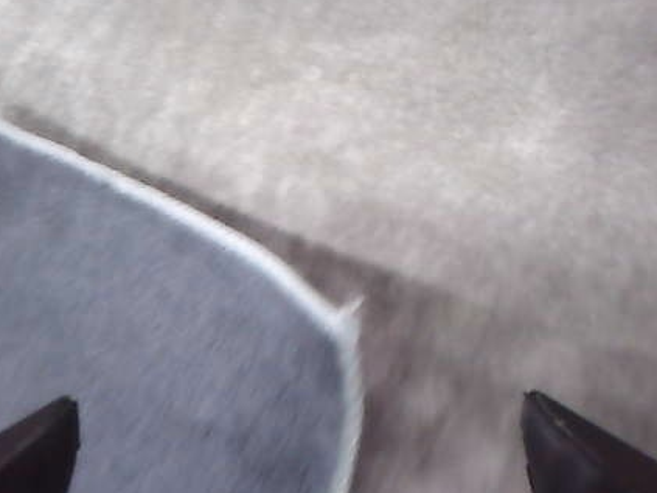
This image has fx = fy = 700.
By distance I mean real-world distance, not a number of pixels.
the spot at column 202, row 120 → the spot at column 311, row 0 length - 2.1 inches
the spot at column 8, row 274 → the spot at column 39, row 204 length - 1.2 inches
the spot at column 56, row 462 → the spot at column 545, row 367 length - 3.9 inches
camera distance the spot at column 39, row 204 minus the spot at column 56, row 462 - 6.3 inches
